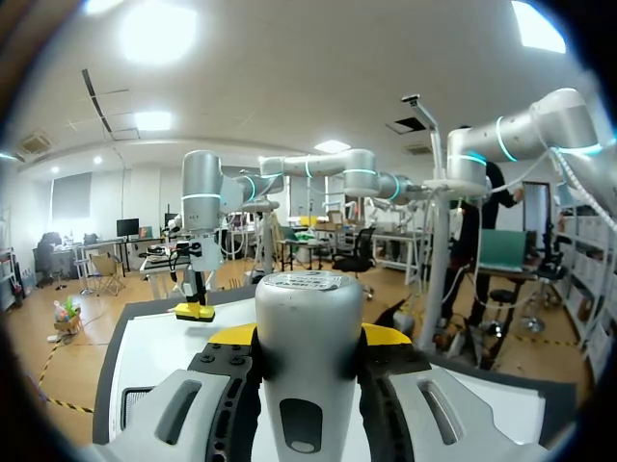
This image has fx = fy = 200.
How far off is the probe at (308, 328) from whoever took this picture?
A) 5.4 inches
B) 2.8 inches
B) 2.8 inches
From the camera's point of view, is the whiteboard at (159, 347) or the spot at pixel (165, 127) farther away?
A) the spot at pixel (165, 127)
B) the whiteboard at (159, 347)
A) the spot at pixel (165, 127)
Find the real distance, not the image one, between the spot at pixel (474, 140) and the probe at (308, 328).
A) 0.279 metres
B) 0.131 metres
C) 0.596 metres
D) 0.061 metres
C) 0.596 metres
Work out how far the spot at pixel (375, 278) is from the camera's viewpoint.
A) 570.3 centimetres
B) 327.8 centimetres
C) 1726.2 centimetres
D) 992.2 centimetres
B) 327.8 centimetres
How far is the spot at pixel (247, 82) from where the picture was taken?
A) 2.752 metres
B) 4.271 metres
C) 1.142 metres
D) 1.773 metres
D) 1.773 metres
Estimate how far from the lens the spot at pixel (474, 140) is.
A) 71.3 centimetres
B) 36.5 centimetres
B) 36.5 centimetres
